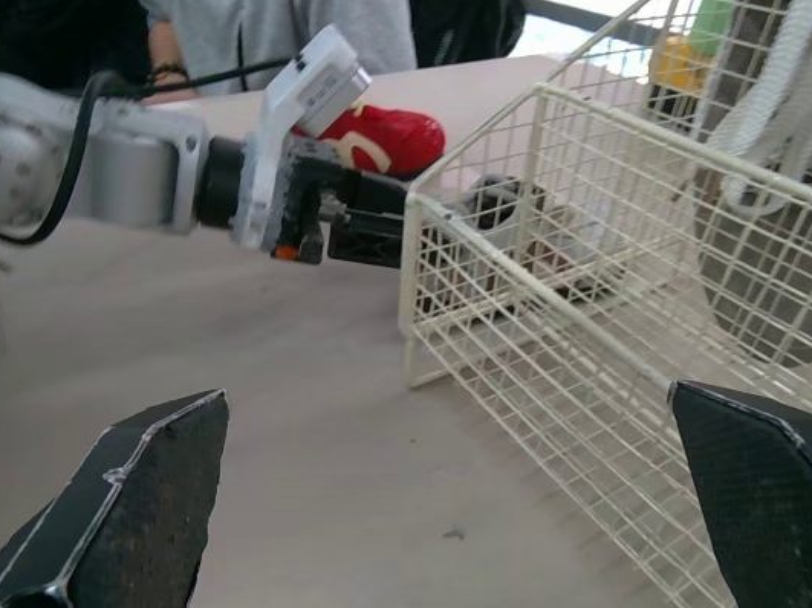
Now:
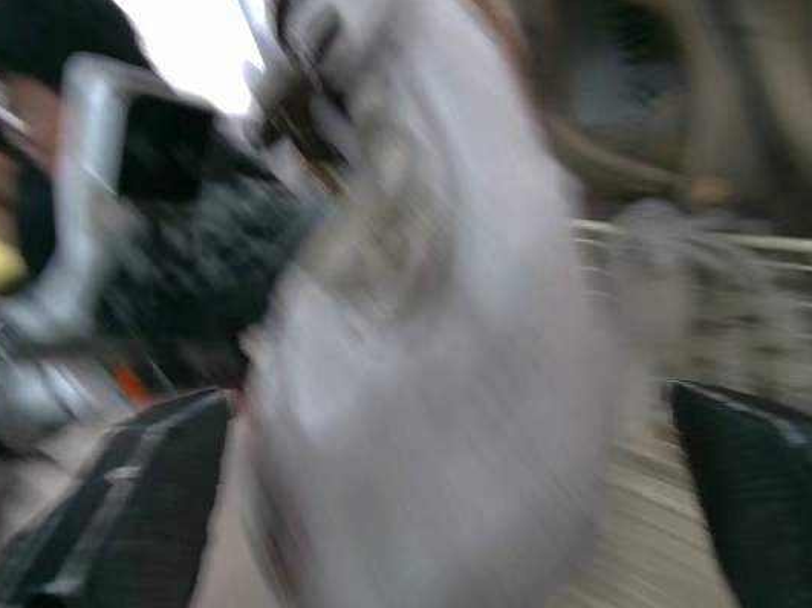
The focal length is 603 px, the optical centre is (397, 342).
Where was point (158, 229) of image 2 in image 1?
out of view
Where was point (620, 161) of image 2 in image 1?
out of view
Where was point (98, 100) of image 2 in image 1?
out of view
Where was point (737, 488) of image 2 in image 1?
on the gripper
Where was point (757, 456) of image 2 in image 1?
on the gripper
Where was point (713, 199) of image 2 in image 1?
out of view
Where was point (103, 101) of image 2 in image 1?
out of view
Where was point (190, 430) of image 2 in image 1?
on the gripper
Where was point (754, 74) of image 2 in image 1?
out of view
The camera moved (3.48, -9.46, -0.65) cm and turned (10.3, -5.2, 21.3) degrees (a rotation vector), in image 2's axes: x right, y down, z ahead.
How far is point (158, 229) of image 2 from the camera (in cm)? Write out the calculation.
Match in image 1: out of view, so can't triangulate
Estimated depth ≈ 21.0 cm
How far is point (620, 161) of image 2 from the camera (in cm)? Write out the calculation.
Match in image 1: out of view, so can't triangulate
Estimated depth ≈ 20.9 cm
